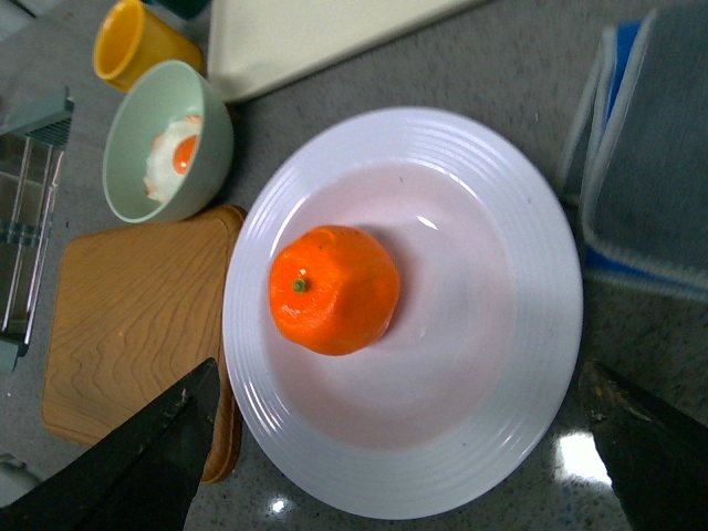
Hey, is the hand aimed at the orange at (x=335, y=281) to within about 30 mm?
No.
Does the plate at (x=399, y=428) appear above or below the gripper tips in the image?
Below.
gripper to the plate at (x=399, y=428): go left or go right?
Right.
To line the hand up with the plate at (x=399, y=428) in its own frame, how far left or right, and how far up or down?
Right by 16 mm, down by 122 mm.
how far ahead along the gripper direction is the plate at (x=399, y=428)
86 mm.
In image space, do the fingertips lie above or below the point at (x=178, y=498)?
Above.
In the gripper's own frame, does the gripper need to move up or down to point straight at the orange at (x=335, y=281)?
Down.
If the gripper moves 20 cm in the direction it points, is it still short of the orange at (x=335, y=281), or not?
No.
